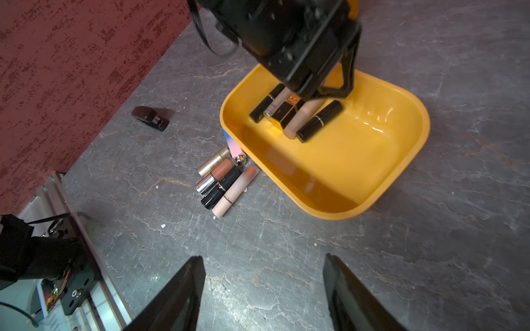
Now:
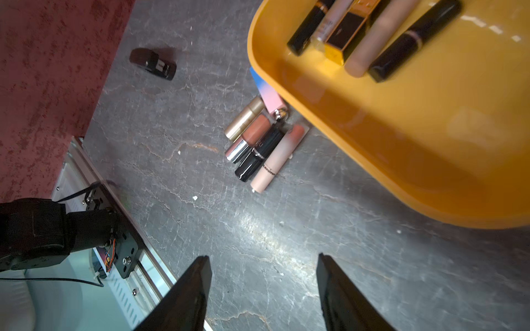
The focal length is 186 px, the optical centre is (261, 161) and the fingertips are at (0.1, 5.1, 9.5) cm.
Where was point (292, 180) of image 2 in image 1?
[245, 208]
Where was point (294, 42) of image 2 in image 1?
[253, 115]
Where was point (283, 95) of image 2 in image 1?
[242, 147]
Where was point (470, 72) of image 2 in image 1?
[349, 141]
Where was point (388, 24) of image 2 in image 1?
[307, 111]
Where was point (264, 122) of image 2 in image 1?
[228, 164]
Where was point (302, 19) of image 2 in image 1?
[259, 102]
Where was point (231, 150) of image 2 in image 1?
[200, 183]
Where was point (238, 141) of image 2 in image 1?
[207, 177]
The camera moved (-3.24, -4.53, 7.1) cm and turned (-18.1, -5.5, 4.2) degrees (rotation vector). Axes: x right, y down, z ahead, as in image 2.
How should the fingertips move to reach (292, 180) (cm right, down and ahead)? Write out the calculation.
In image 1: (245, 208)
Lens distortion: small, but non-square pixels can throw off triangulation
Estimated depth ≈ 22.2 cm
Right of the camera ≈ 3.7 cm
Down from the camera ≈ 2.0 cm
From the fingertips = (right, down, depth) - fingertips = (3.7, 2.0, 22.2) - (0.1, 5.1, 9.5) = (3.6, -3.1, 12.7) cm
If I closed now, would that point be between the fingertips? no
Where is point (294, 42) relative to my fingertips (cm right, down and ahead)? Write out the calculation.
In image 1: (253, 115)
Lens distortion: small
With the camera's turn undone = (253, 115) rotated by (18.1, 5.5, -4.2) degrees = (265, 45)
Shift in x = 265 - 294 = -29 px
Pixels from centre = 265 - 261 = 4 px
Depth = (focal length * move right - pixels from centre * move ahead) / shift = (186 * (-3.24) - 4 * 7.1) / (-29) = (-602.64 - 28.4) / (-29) = -631.04 / (-29) = 21.8 cm
Right of the camera ≈ 3.9 cm
Down from the camera ≈ -13.0 cm
From the fingertips = (right, down, depth) - fingertips = (3.9, -13.0, 21.8) - (0.1, 5.1, 9.5) = (3.8, -18.1, 12.3) cm
If I closed now, would that point be between the fingertips? no
